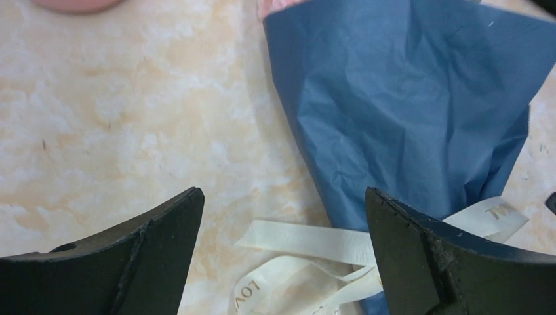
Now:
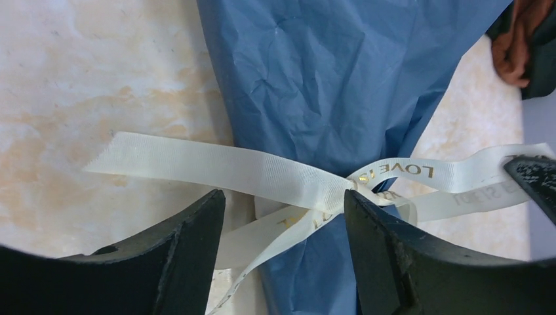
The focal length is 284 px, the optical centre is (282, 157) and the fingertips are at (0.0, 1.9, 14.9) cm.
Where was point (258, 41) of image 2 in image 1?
[330, 148]
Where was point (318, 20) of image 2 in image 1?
[368, 126]
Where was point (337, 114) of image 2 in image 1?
[401, 184]
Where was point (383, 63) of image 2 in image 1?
[427, 142]
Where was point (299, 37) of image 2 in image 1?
[359, 138]
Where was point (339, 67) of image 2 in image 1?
[392, 152]
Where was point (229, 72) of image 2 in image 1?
[315, 170]
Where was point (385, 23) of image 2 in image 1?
[421, 115]
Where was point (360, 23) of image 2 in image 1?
[398, 121]
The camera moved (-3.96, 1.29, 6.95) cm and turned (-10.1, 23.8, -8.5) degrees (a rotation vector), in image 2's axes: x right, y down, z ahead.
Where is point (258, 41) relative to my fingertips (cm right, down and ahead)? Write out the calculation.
Same point in image 1: (330, 148)
Lens distortion: small
Corrected for the turn = (330, 148) rotated by (10.1, -23.8, 8.5) degrees = (215, 94)
Parallax in y = 94 − 41 = 53 px
Pixels from centre = 94 − 157 = -63 px
Depth = (focal length × move down − pixels from centre × move ahead) / parallax = (284 × 1.29 − (-63) × 6.95) / 53 = (366.36 − (-437.85)) / 53 = 804.21 / 53 = 15.2 cm
Right of the camera = (x − centre x) × depth / focal length = (258 − 282) × 15.2 / 284 = -1.3 cm
Down from the camera = (y − centre y) × depth / focal length = (41 − 157) × 15.2 / 284 = -6.2 cm
From the fingertips = (right, down, depth) − fingertips = (-1.3, -6.2, 15.2) − (0.0, 1.9, 14.9) = (-1.3, -8.1, 0.3) cm
Between the fingers? no
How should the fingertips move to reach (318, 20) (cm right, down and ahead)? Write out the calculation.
Same point in image 1: (368, 126)
Lens distortion: small
Corrected for the turn = (368, 126) rotated by (10.1, -23.8, 8.5) degrees = (256, 80)
Parallax in x = 256 − 318 = -62 px
Pixels from centre = 256 − 282 = -26 px
Depth = (focal length × move right − pixels from centre × move ahead) / parallax = (284 × (-3.96) − (-26) × 6.95) / (-62) = (-1124.64 − (-180.7)) / (-62) = -943.94 / (-62) = 15.2 cm
Right of the camera = (x − centre x) × depth / focal length = (318 − 282) × 15.2 / 284 = 1.9 cm
Down from the camera = (y − centre y) × depth / focal length = (20 − 157) × 15.2 / 284 = -7.3 cm
From the fingertips = (right, down, depth) − fingertips = (1.9, -7.3, 15.2) − (0.0, 1.9, 14.9) = (1.9, -9.2, 0.3) cm
Between the fingers? no
